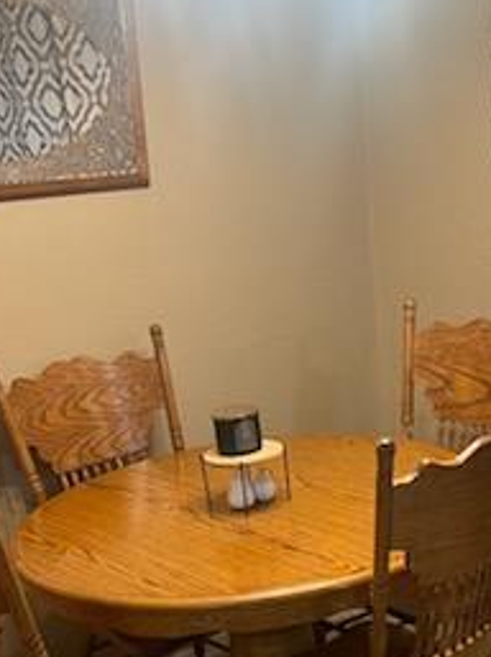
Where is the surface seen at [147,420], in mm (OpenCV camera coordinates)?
(-260, 248, 3169)

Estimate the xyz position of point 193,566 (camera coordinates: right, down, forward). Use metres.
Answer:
(-0.10, 0.45, 2.22)

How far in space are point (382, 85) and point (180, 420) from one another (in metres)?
1.23

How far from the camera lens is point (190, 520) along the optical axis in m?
2.50

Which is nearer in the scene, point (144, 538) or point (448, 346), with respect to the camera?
point (144, 538)

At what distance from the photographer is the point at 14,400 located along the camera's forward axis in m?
2.94

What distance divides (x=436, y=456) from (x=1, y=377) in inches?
43.2

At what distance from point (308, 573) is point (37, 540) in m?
0.66

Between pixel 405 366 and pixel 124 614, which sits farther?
pixel 405 366

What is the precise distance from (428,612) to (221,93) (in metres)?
1.84

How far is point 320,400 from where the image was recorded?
12.3 ft

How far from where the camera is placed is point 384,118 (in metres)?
3.74

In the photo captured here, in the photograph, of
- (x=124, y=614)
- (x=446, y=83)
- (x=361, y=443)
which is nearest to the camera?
(x=124, y=614)

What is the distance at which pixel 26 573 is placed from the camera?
230 cm

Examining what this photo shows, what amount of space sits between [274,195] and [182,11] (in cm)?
58

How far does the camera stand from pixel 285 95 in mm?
3584

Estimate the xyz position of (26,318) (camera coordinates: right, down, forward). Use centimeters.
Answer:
(-55, -2, 305)

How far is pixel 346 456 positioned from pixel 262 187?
102 cm

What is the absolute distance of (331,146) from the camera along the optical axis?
3.71m

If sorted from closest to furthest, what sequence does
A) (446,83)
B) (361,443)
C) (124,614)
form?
(124,614) < (361,443) < (446,83)

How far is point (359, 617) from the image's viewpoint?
10.7 feet

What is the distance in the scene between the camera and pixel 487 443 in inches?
78.2

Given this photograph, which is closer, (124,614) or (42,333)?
(124,614)
